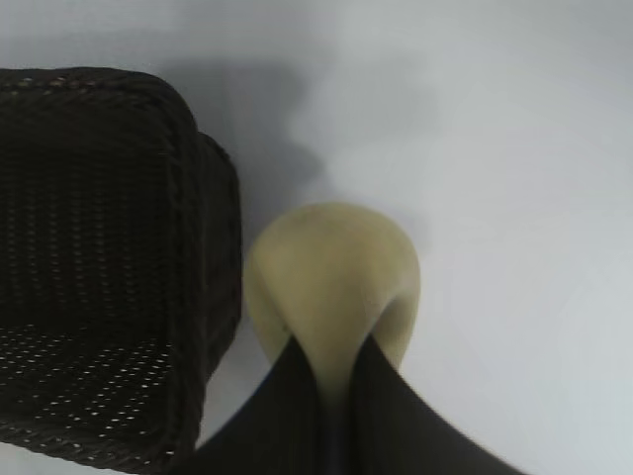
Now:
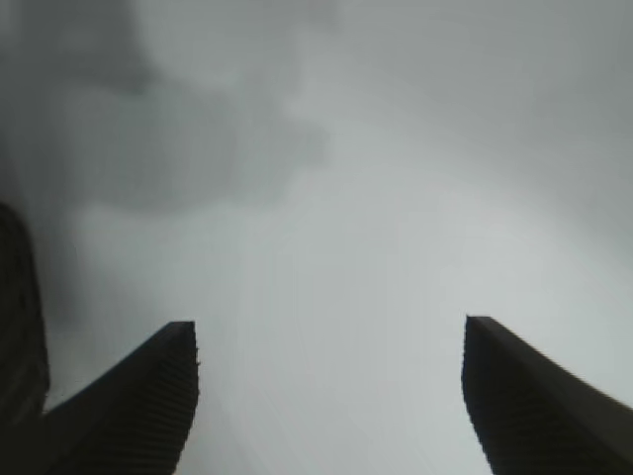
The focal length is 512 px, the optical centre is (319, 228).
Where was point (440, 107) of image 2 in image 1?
[498, 32]
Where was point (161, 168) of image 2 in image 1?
[250, 125]
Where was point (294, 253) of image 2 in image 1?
[369, 191]
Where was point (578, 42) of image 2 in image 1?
out of view
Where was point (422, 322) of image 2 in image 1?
[505, 249]
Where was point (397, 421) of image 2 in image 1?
[490, 362]
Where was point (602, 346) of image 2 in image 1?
out of view
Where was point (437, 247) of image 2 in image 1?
[511, 169]
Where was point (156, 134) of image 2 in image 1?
[245, 96]
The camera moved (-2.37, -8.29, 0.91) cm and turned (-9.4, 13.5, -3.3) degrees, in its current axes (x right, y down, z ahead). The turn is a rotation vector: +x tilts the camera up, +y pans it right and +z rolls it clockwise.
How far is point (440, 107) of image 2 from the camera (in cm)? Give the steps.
Match in image 1: (498, 32)
Lens distortion: small
With the camera's turn undone = (498, 32) rotated by (9.4, -13.5, 3.3) degrees = (392, -49)
Parallax in y = -49 − 107 = -156 px
Pixels from centre = -49 − 228 = -277 px
Depth = (focal length × move down − pixels from centre × move ahead) / parallax = (512 × (-8.29) − (-277) × 0.91) / (-156) = (-4244.48 − (-252.07)) / (-156) = -3992.41 / (-156) = 25.6 cm
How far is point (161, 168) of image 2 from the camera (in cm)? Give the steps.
Match in image 1: (250, 125)
Lens distortion: small
With the camera's turn undone = (250, 125) rotated by (9.4, -13.5, 3.3) degrees = (123, 16)
Parallax in y = 16 − 168 = -152 px
Pixels from centre = 16 − 228 = -212 px
Depth = (focal length × move down − pixels from centre × move ahead) / parallax = (512 × (-8.29) − (-212) × 0.91) / (-152) = (-4244.48 − (-192.92)) / (-152) = -4051.56 / (-152) = 26.7 cm
